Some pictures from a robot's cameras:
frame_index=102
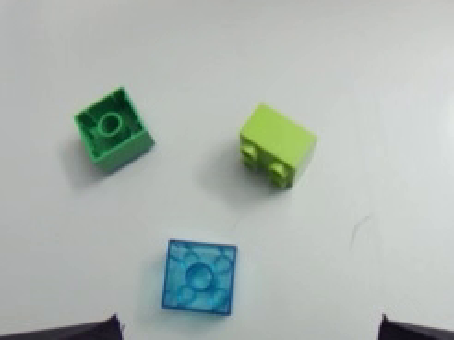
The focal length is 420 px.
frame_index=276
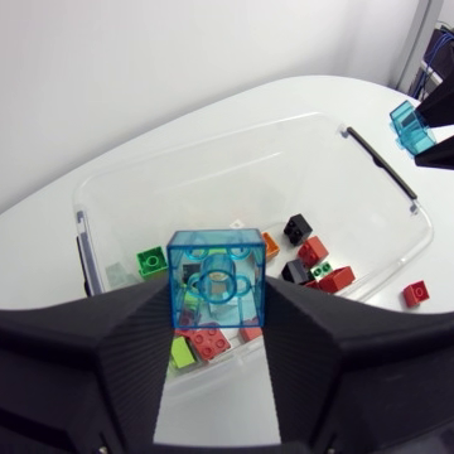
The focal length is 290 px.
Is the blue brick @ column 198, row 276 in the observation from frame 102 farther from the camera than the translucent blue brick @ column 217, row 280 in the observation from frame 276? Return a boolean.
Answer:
True
